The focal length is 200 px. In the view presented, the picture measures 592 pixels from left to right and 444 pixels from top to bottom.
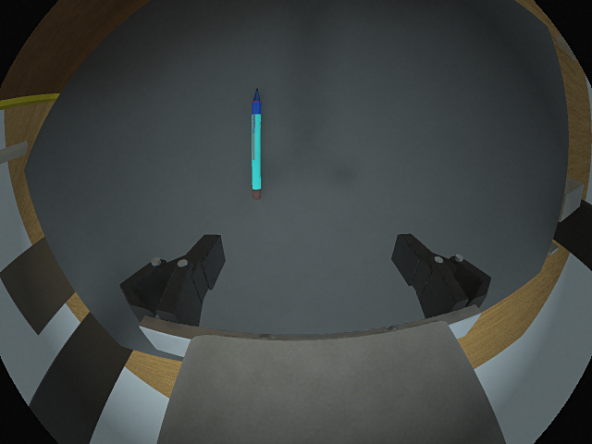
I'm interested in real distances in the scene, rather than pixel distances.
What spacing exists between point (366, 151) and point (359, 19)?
140 mm

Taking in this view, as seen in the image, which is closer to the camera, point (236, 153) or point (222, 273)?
point (236, 153)

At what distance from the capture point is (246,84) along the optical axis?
0.497 ft

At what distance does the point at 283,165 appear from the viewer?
7.22 inches

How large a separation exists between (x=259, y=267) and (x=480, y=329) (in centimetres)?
279.5

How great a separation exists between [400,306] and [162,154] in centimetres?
37.6

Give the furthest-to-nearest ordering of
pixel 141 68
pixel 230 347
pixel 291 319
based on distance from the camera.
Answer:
pixel 291 319 > pixel 141 68 > pixel 230 347

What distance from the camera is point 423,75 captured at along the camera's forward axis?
0.14 m

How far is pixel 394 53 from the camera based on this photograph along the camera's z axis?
13.1cm

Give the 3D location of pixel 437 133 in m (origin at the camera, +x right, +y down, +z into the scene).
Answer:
(0.148, -0.092, 0.162)

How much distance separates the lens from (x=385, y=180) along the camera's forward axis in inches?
7.33

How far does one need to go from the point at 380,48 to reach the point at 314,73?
7.4cm

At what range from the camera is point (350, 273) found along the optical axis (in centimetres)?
23.4

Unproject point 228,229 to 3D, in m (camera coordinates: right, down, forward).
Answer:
(-0.074, 0.009, 0.213)

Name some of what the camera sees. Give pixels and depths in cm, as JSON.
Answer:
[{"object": "pen", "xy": [256, 146], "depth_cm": 16.9}]

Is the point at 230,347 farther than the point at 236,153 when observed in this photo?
No

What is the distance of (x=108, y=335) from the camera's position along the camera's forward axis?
0.80 metres

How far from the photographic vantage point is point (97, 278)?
10.79 inches
